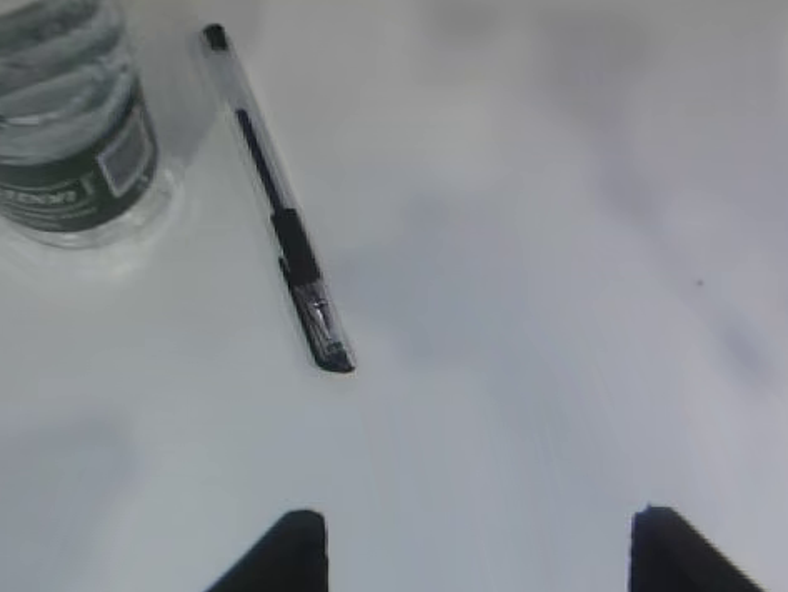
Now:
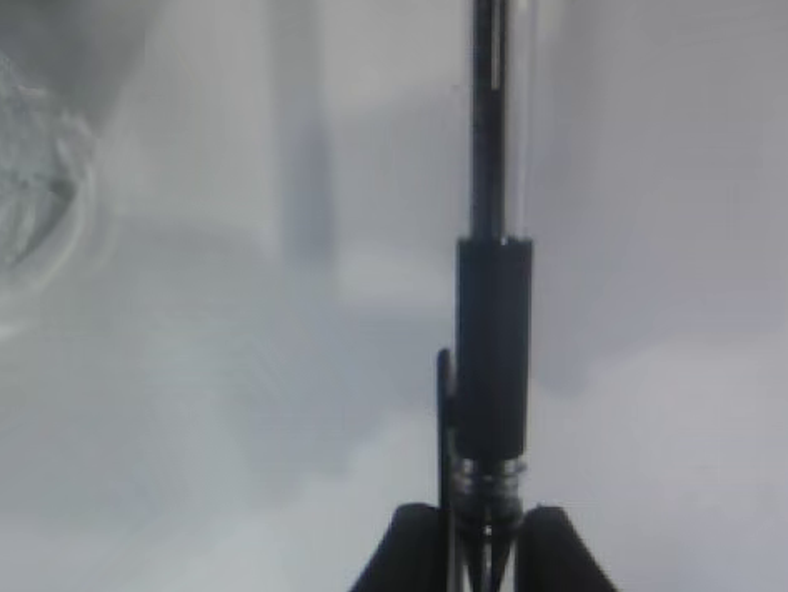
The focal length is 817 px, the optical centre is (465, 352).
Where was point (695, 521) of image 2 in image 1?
[512, 353]
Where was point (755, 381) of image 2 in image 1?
[531, 278]
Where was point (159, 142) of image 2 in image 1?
[212, 170]
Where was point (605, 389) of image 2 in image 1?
[455, 286]
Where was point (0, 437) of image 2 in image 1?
[121, 324]
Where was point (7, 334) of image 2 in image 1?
[127, 268]
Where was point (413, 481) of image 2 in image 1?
[357, 339]
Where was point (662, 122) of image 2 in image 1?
[465, 157]
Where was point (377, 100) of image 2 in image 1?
[323, 149]
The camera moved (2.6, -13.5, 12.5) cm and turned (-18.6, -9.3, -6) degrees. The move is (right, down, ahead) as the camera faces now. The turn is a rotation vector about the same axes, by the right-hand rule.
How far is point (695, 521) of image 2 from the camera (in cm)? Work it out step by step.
In image 1: (512, 353)
Lens distortion: small
Without the rotation = (512, 353) rotated by (18.6, 9.3, 6) degrees = (669, 88)
Parallax in y = 88 - 521 = -433 px
Pixels from centre = 88 - 352 = -264 px
Depth = (focal length * move down - pixels from centre * move ahead) / parallax = (817 * (-13.5) - (-264) * 12.5) / (-433) = (-11029.5 - (-3300)) / (-433) = -7729.5 / (-433) = 17.9 cm
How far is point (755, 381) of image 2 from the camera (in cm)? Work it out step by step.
In image 1: (531, 278)
Lens distortion: small
Without the rotation = (531, 278) rotated by (18.6, 9.3, 6) degrees = (704, 1)
Parallax in y = 1 - 381 = -380 px
Pixels from centre = 1 - 352 = -351 px
Depth = (focal length * move down - pixels from centre * move ahead) / parallax = (817 * (-13.5) - (-351) * 12.5) / (-380) = (-11029.5 - (-4387.5)) / (-380) = -6642 / (-380) = 17.5 cm
